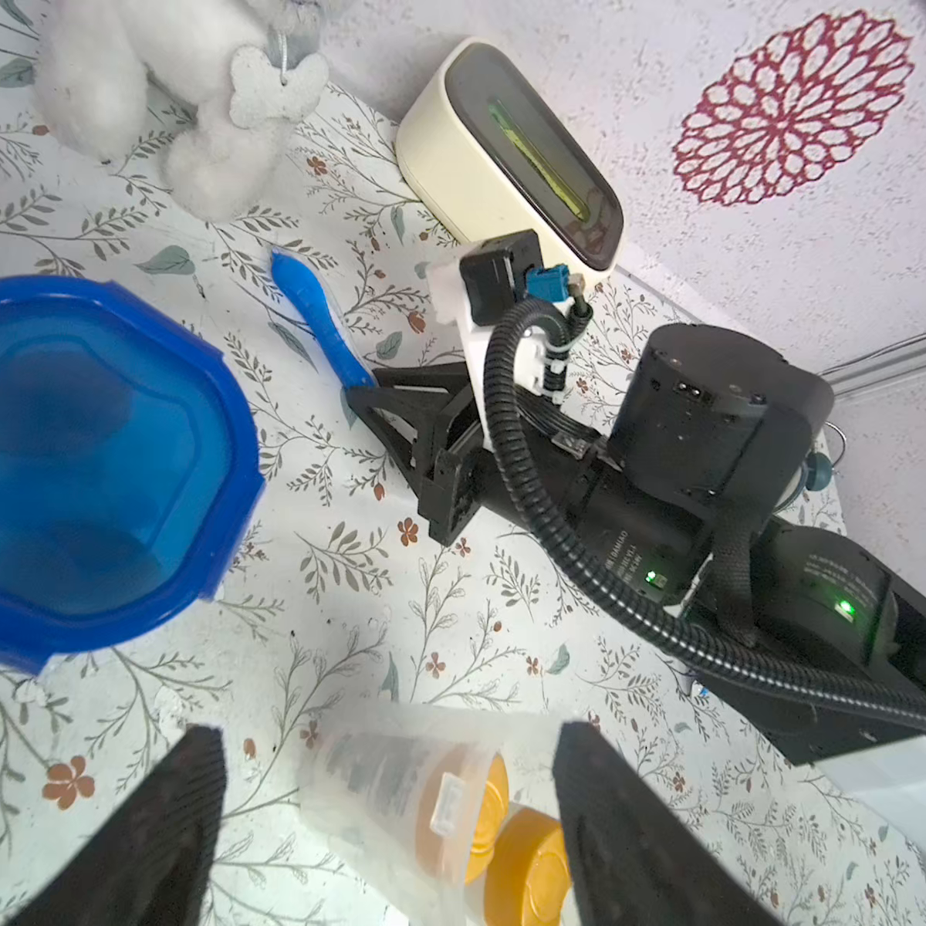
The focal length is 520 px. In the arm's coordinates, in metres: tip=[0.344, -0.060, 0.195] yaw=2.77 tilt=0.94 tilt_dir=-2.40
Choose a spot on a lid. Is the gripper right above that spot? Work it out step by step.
Lid: pixel (528, 879)
Where the gripper would land: (201, 693)
Gap right in the image: about 0.094 m
Gap up in the image: about -0.054 m
Image right, in the arm's axes = (cos(yaw), sin(yaw)) = (cos(2.77), sin(2.77)) = (-0.932, 0.363)
Image up, in the arm's axes = (-sin(yaw), cos(yaw)) = (-0.363, -0.932)
Move = gap right * image right + gap up * image up = 0.094 * (-0.932, 0.363) + (-0.054) * (-0.363, -0.932) = (-0.068, 0.084) m
Goal = tip + move = (0.344, -0.060) + (-0.068, 0.084) = (0.276, 0.024) m
Distance to move = sqrt((-0.068)^2 + 0.084^2) = 0.108 m
Lined up (within 0.02 m)? 0.108 >= 0.02, so no
